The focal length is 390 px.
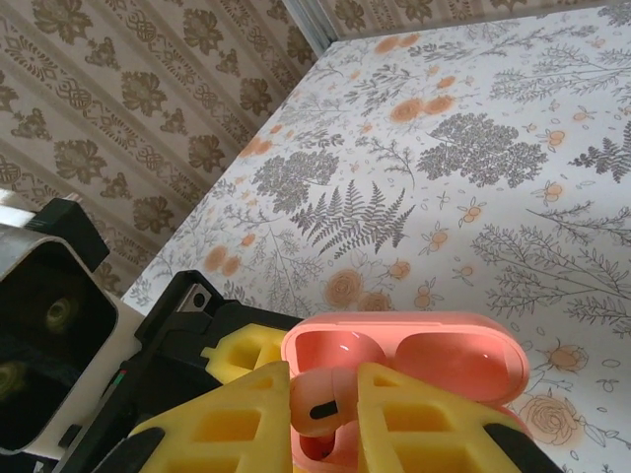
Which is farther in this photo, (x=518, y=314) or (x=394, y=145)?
(x=394, y=145)

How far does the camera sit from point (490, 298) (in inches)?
11.11

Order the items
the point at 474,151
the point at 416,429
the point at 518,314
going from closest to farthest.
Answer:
the point at 416,429 → the point at 518,314 → the point at 474,151

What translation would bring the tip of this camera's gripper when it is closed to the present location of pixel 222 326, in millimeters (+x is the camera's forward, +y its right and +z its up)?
(38, -34, 5)

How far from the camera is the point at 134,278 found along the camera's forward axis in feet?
2.191

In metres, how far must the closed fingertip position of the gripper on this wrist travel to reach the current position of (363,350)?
0.013

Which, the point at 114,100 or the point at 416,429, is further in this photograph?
the point at 114,100

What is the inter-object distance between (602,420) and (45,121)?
2.229ft

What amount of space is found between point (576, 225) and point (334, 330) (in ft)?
0.845

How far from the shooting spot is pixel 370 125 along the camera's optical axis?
0.487 meters

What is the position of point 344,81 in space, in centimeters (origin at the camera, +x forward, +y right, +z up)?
(59.2, 4.0, 23.9)

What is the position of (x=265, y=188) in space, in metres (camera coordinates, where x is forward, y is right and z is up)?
(0.539, -0.074, 0.066)

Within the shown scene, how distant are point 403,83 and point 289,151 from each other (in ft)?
0.597

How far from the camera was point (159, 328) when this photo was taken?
0.147 metres

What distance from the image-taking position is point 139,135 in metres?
0.611

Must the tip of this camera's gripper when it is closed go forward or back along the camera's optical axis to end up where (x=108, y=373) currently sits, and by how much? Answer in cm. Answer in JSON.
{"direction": "forward", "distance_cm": 4.1}

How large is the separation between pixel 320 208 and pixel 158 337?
1.071 ft

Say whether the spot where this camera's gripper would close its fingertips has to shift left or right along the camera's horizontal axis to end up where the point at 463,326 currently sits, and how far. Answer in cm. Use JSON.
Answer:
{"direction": "right", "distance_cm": 3.1}

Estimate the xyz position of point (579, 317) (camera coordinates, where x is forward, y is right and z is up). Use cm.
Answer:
(24.4, 16.7, -5.2)

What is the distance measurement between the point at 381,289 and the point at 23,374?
27.9cm

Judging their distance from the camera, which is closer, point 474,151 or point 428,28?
point 474,151

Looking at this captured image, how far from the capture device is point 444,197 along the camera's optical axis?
1.176 feet

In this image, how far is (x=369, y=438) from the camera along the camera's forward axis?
6.1 cm

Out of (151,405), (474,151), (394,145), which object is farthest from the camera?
(394,145)

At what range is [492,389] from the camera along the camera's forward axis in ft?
0.284

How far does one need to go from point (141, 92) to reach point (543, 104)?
55.1cm

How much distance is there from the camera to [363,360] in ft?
0.322
